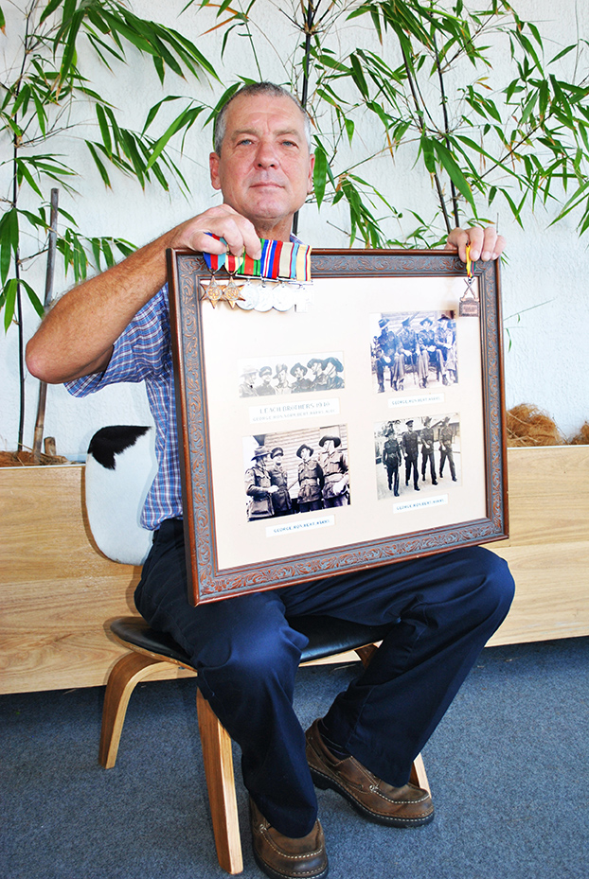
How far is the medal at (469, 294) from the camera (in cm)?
106.5
